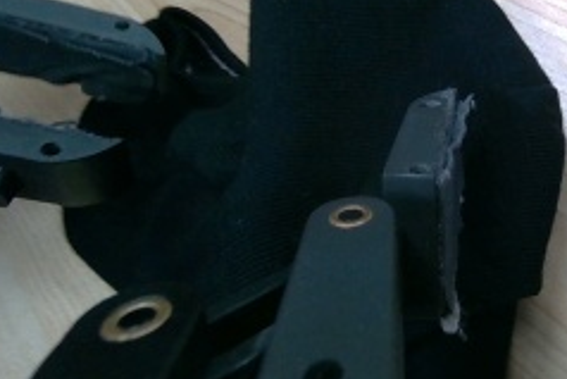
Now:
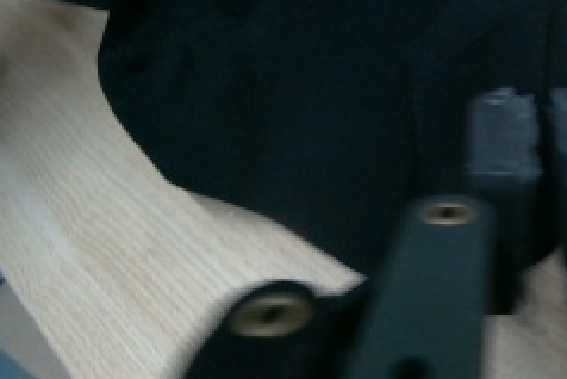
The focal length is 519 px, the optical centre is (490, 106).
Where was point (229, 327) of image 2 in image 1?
on the gripper
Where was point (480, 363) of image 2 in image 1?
on the gripper
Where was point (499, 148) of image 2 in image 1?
on the gripper
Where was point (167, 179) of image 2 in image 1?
hidden
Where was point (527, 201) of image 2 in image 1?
on the gripper
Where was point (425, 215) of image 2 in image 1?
on the gripper
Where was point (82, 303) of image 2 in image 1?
out of view
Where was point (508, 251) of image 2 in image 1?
on the gripper
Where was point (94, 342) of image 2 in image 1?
out of view
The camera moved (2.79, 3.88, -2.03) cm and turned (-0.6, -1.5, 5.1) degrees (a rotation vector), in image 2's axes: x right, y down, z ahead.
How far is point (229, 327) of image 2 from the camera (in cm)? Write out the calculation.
Match in image 1: it moves with the camera, so can't triangulate
Estimated depth ~ 5.5 cm
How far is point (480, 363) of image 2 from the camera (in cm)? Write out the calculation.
Match in image 1: it moves with the camera, so can't triangulate
Estimated depth ~ 4.8 cm
